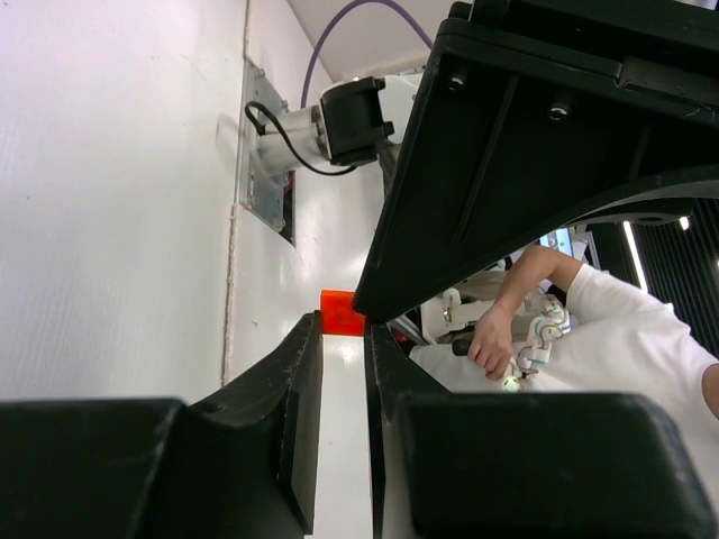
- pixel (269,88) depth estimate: 22.6 in
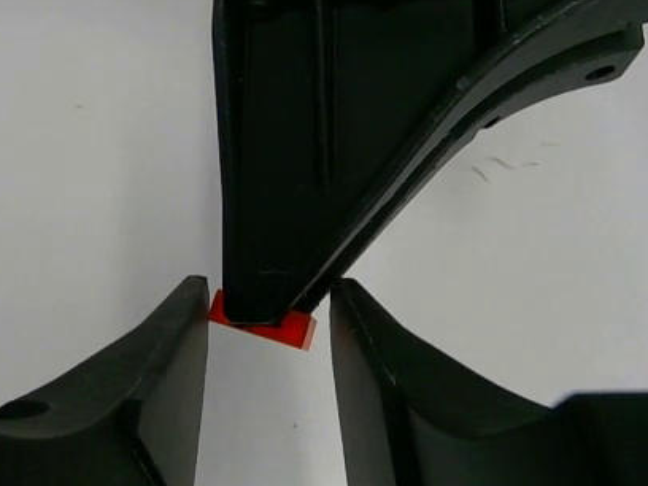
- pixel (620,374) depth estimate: 15.0 in
